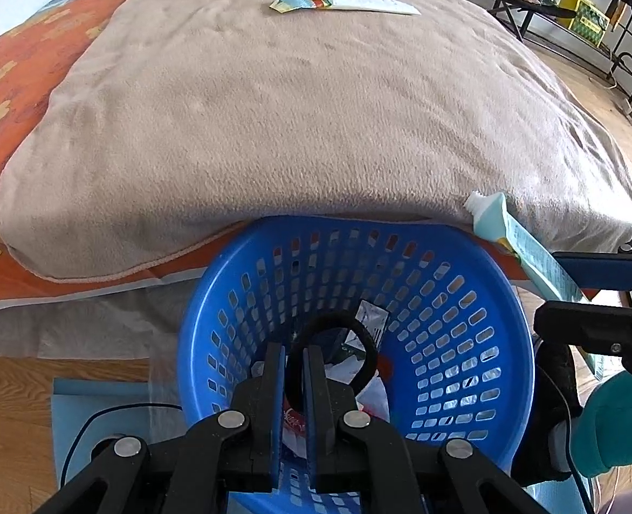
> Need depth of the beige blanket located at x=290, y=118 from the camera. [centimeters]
20.5 cm
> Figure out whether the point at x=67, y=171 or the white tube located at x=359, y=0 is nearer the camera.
the point at x=67, y=171
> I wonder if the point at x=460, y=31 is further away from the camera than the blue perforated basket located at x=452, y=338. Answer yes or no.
yes
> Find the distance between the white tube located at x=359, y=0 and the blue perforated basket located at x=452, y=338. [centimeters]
39.3 cm
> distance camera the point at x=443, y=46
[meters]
0.305 m
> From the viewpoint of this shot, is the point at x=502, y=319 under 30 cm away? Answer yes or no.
yes
